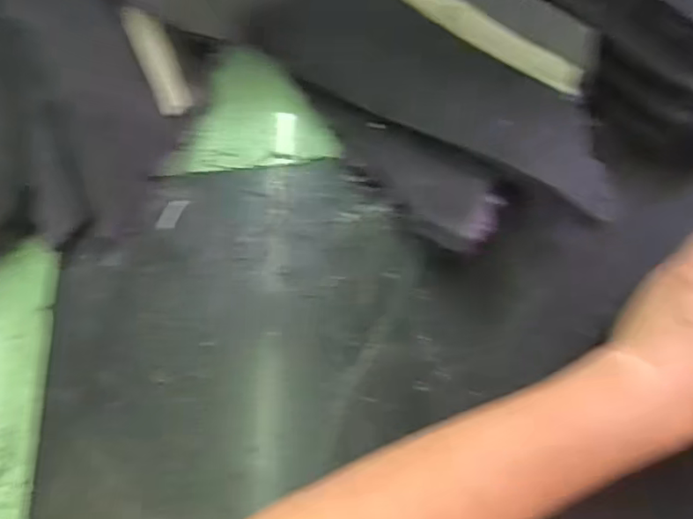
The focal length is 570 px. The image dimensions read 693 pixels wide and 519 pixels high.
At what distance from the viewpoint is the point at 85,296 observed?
0.37 meters

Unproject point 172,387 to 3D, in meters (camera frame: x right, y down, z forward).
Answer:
(-0.108, 0.079, 0.350)

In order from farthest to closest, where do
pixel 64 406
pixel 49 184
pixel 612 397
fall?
1. pixel 49 184
2. pixel 64 406
3. pixel 612 397

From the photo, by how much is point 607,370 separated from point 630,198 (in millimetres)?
150

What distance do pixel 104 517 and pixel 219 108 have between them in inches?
11.80

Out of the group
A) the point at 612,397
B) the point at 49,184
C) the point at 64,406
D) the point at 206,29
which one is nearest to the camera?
the point at 612,397

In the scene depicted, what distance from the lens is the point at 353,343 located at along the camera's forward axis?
0.36 m

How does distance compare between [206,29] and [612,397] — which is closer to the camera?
[612,397]

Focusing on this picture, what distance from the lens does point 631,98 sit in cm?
38.9

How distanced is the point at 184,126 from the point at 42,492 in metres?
0.27

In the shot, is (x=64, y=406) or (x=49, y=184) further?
(x=49, y=184)

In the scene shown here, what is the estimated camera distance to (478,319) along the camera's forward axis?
351mm

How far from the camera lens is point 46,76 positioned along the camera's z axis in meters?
0.38

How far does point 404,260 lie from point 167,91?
215 millimetres

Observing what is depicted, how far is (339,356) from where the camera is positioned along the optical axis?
355 mm

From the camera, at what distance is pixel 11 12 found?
0.38 metres

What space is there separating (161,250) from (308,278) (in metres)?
0.10

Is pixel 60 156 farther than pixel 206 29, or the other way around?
pixel 206 29

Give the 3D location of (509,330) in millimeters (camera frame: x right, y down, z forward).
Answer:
(97, 42, 347)

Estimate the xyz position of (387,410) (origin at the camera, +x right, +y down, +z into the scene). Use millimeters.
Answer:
(24, 90, 344)

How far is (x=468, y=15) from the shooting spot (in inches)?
15.69

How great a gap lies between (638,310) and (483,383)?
0.308 ft

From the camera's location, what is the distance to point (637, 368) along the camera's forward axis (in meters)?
0.28
